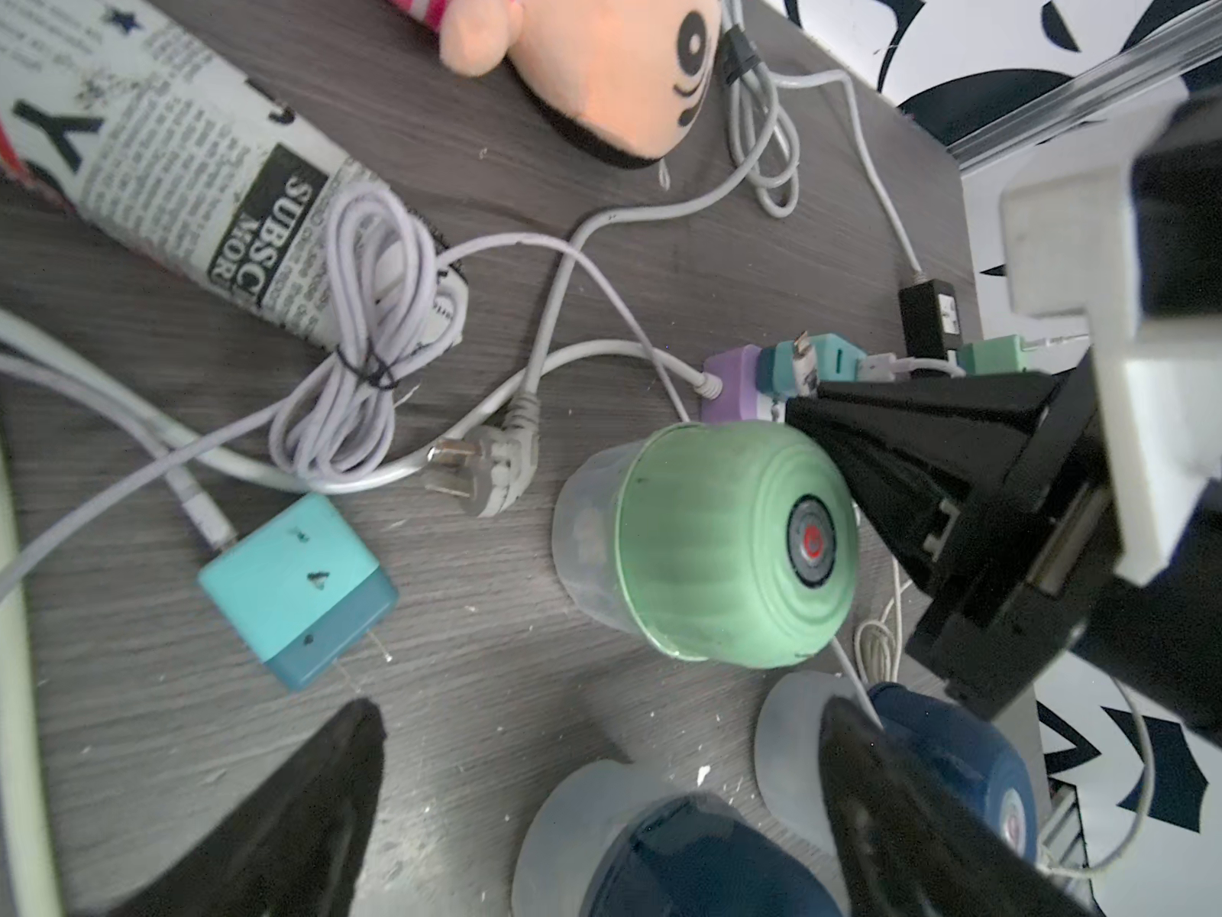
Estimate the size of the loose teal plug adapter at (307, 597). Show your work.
Physical span ≈ 4.4 cm
Opposite edges: (254, 531), (348, 647)
Span in the image = √((348 − 254)² + (647 − 531)²) = 149 px
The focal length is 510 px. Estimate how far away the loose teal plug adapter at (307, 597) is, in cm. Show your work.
Distance from the camera = focal length × physical span / span in the image = 510 × 4.4 / 149 = 15.1 cm
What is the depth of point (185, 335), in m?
0.170
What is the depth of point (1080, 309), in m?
0.101
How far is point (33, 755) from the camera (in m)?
0.140
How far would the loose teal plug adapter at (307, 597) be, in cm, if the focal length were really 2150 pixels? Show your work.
Distance from the camera = focal length × physical span / span in the image = 2150 × 4.4 / 149 = 63.5 cm
